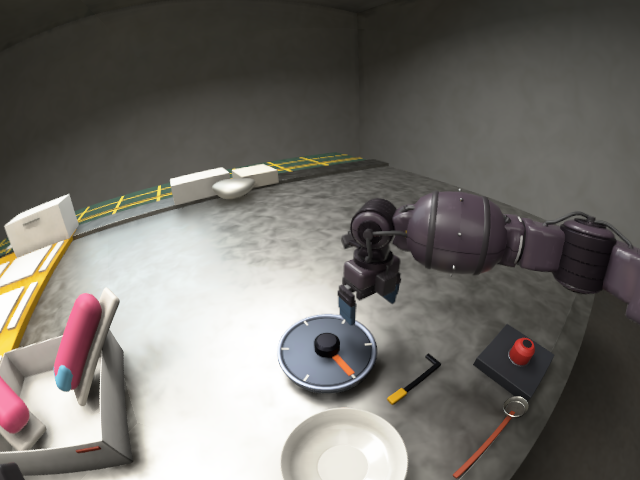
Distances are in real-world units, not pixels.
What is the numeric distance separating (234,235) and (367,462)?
85.0 centimetres

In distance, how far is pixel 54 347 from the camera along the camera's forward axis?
0.356m

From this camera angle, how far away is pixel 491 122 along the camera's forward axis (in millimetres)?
2799

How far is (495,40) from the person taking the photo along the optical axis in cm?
224.1

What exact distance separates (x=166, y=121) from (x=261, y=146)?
5.316 ft

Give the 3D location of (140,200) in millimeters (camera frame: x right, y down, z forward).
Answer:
(-1154, -254, 1461)

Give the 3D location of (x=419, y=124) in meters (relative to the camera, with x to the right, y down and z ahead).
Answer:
(1.587, -1.842, 3.843)

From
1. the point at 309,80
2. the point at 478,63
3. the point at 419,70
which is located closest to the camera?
the point at 478,63

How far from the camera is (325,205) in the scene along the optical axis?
1.213m

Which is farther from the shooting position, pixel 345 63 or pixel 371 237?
pixel 345 63

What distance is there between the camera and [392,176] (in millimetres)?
1668

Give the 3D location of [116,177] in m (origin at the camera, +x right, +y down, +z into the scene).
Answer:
(-3.020, -0.928, 3.145)

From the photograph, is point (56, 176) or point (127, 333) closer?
point (127, 333)

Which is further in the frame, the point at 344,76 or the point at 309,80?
the point at 344,76

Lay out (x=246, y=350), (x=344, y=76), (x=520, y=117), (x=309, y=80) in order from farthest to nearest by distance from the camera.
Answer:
1. (x=344, y=76)
2. (x=309, y=80)
3. (x=520, y=117)
4. (x=246, y=350)

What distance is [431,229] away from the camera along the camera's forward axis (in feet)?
1.117

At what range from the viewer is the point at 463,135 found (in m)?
3.241

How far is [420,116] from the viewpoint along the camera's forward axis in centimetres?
377.0

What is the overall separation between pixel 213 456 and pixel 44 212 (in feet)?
4.545

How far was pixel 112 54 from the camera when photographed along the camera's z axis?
7.748 ft

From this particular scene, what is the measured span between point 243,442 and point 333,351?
0.223 meters

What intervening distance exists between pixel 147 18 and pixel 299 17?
250.1 centimetres

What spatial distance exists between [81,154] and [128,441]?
13.968 feet
